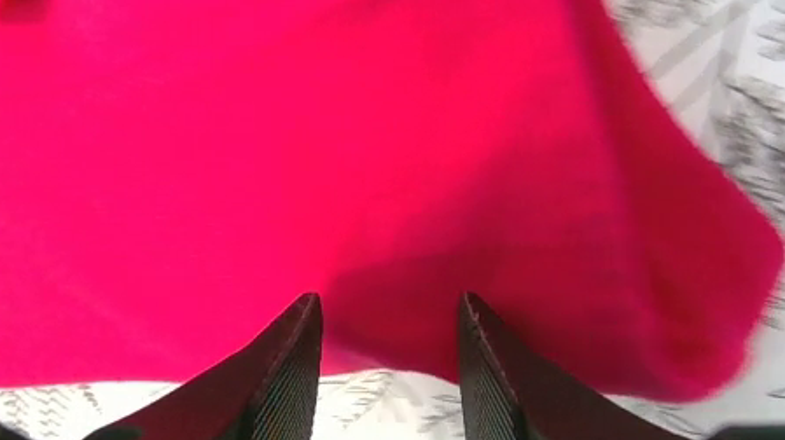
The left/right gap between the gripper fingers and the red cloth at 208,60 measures 2 inches to the left.
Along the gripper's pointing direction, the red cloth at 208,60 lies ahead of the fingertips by 2 inches.
